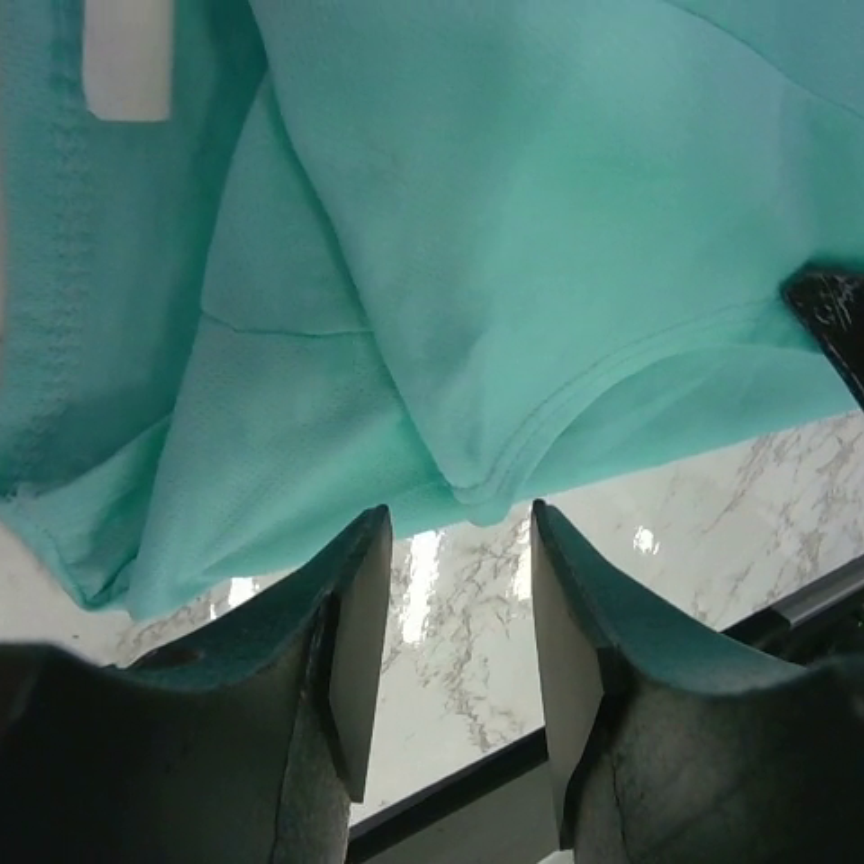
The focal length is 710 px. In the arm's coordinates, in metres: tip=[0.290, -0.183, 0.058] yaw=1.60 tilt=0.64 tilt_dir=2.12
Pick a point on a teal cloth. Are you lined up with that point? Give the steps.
Teal cloth: at (443, 261)
Going straight down, the gripper lands at: (372, 439)
Gap right in the image: about 0.019 m
Gap up in the image: about 0.043 m
Image right, in the arm's axes = (cos(yaw), sin(yaw)) = (cos(1.60), sin(1.60)) = (-0.029, 1.000)
Image up, in the arm's axes = (-sin(yaw), cos(yaw)) = (-1.000, -0.029)
Move = gap right * image right + gap up * image up = 0.019 * (-0.029, 1.000) + 0.043 * (-1.000, -0.029) = (-0.044, 0.018) m
New position = tip + move = (0.290, -0.183) + (-0.044, 0.018) = (0.246, -0.165) m
Length of the move = sqrt((-0.044)^2 + 0.018^2) = 0.048 m
Lined up (within 0.02 m)? 0.048 >= 0.02, so no
